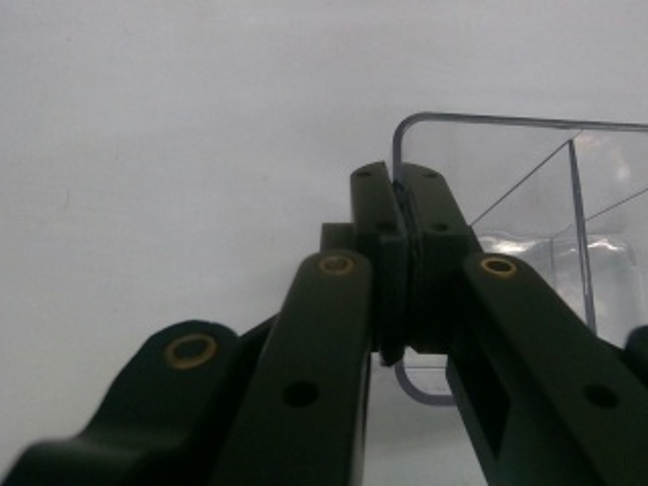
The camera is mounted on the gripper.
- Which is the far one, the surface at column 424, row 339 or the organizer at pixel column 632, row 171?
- That would be the organizer at pixel column 632, row 171.
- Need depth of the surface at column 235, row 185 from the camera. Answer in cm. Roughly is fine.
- Estimated at 20 centimetres.
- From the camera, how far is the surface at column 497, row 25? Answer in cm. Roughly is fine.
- The surface at column 497, row 25 sits about 22 centimetres away.
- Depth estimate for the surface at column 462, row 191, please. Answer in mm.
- Approximately 199 millimetres.
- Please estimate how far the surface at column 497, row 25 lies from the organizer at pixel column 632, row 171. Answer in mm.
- I'd say 101 millimetres.
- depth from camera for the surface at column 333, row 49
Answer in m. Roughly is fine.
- Approximately 0.21 metres.
